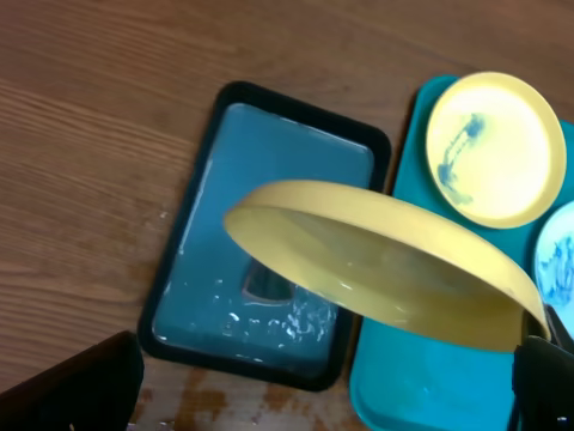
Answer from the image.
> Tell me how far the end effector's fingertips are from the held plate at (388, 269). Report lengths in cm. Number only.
16.0
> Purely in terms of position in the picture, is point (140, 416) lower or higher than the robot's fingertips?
Lower.
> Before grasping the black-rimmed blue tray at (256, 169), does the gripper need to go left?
Yes.
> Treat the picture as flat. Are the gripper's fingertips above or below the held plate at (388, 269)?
Below.
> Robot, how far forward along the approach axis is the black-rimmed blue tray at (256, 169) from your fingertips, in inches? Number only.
12.5
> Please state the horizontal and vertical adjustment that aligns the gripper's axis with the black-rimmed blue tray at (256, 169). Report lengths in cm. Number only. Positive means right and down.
(-7.6, 6.3)
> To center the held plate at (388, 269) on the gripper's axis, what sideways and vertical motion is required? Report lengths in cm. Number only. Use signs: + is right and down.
(3.8, 6.9)
